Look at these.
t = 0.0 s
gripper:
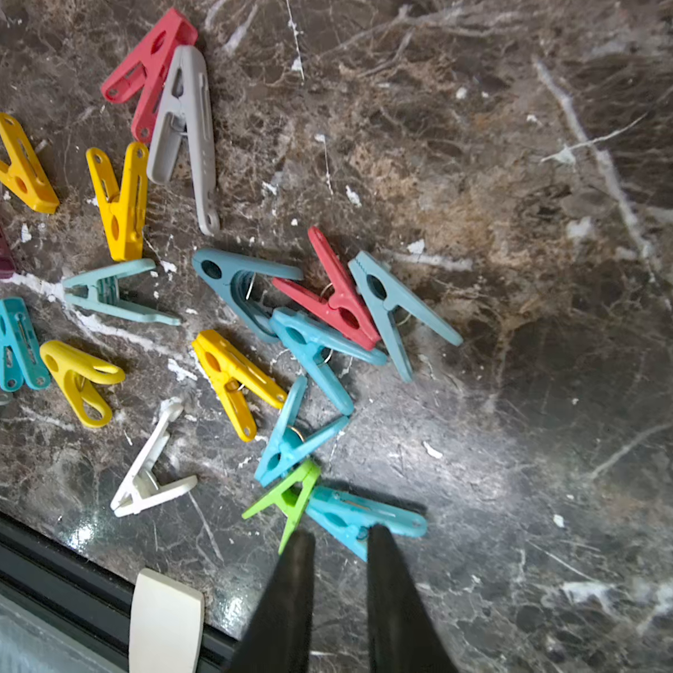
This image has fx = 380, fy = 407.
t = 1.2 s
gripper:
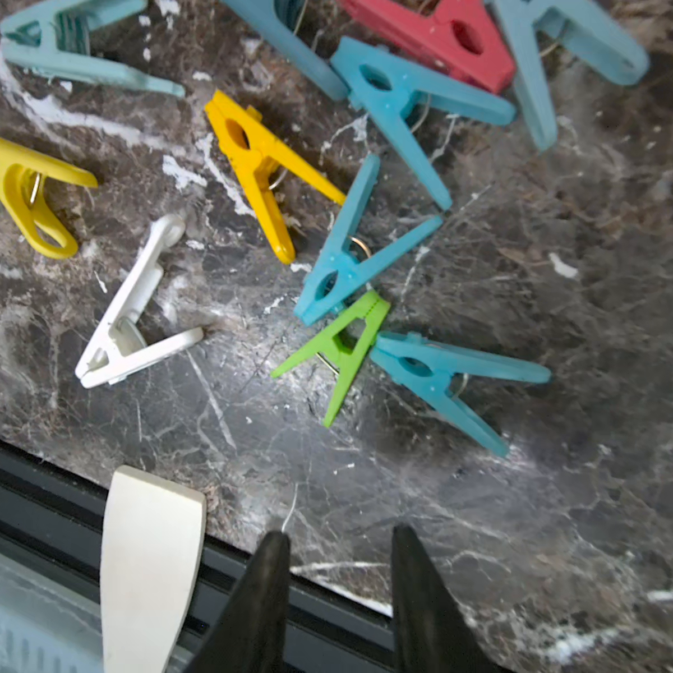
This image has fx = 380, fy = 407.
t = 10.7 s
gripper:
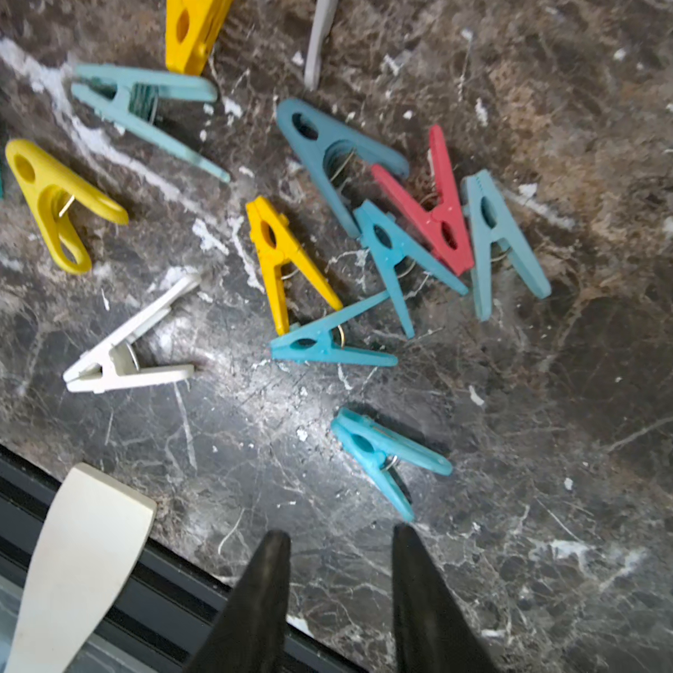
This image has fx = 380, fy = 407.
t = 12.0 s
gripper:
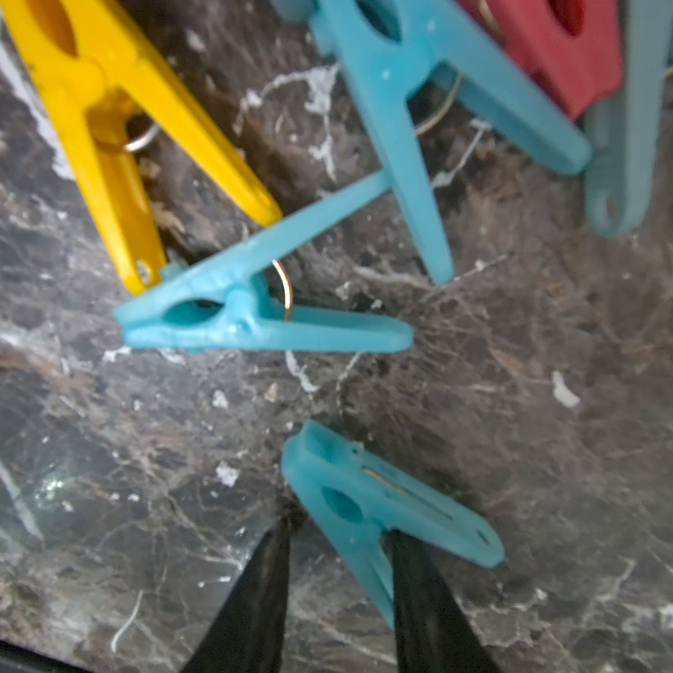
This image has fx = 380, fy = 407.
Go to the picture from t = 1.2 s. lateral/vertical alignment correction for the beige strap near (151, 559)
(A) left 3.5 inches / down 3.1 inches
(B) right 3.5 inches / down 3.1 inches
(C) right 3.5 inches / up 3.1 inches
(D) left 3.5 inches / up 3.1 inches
(A)
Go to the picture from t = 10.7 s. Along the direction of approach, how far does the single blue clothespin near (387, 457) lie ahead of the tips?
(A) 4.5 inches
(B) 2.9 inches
(B)
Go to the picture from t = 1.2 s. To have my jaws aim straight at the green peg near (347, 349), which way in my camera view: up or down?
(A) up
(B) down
(A)
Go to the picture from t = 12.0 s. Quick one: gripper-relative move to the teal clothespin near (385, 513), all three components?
Right 0.4 inches / up 0.8 inches / back 0.2 inches
